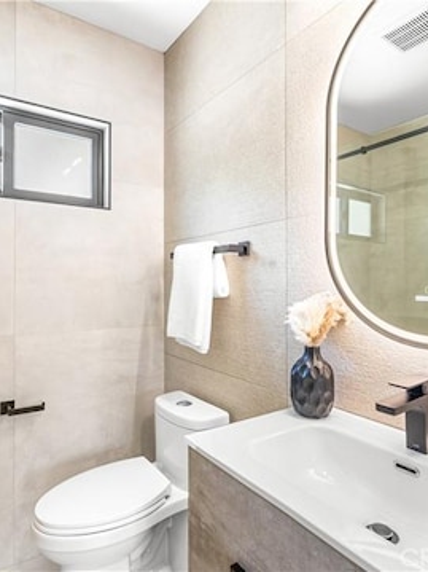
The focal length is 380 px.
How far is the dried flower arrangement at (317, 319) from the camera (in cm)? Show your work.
Endpoints: (293, 336), (340, 296)
Physical size ≈ 17.2 cm
Size in the image = √((340 - 293)² + (336 - 296)²) = 62 px
Depth = focal length · physical size / size in the image = 380 · 17.2 / 62 = 105.4 cm
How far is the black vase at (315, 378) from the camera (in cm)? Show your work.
Endpoints: (312, 347), (311, 419)
Physical size ≈ 20.2 cm
Size in the image = √((312 - 311)² + (419 - 347)²) = 72 px
Depth = focal length · physical size / size in the image = 380 · 20.2 / 72 = 106.6 cm
